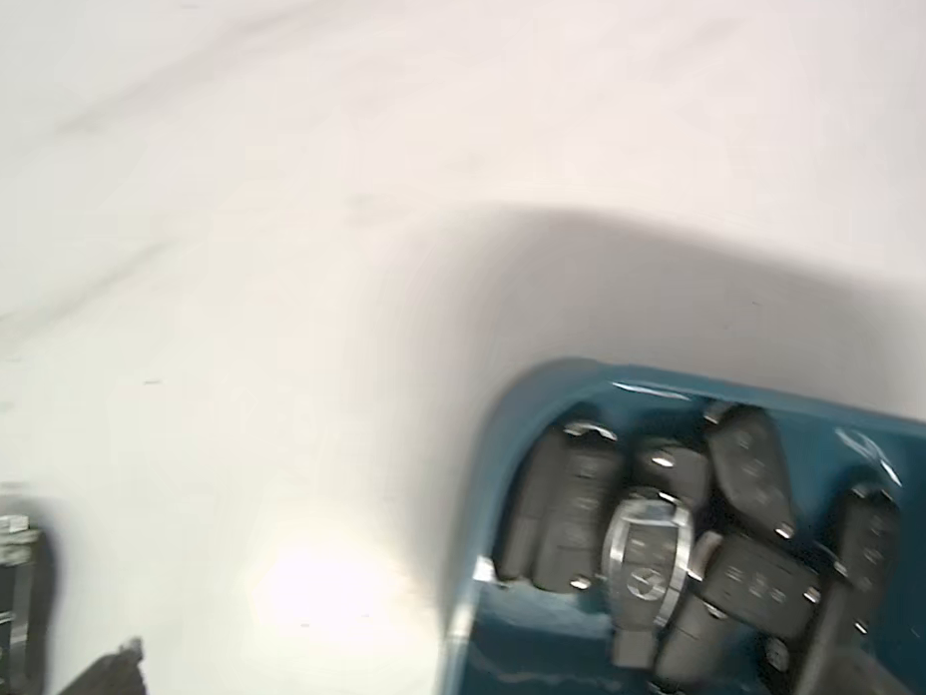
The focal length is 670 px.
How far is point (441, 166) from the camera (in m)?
0.264
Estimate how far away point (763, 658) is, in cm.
31.6
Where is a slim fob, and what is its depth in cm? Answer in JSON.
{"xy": [647, 544], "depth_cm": 27.7}
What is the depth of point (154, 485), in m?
0.260
